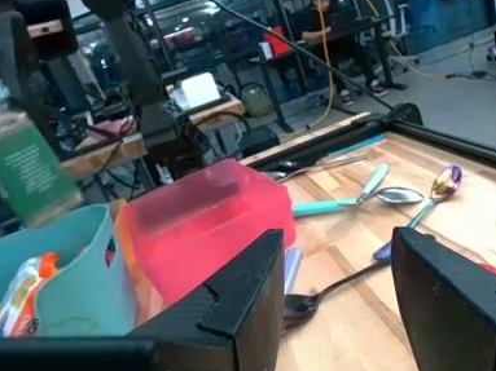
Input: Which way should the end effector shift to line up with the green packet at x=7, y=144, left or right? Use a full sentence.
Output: Measured against the claw, the green packet at x=7, y=144 lies left.
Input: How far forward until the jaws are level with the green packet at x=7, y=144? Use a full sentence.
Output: Along the tool axis, the green packet at x=7, y=144 sits beyond the tool tip by 192 mm.
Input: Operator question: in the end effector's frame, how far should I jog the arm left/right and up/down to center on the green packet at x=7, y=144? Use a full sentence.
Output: In gripper coordinates, pointing the fingers straight at the green packet at x=7, y=144 calls for a shift of 225 mm left and 25 mm down.
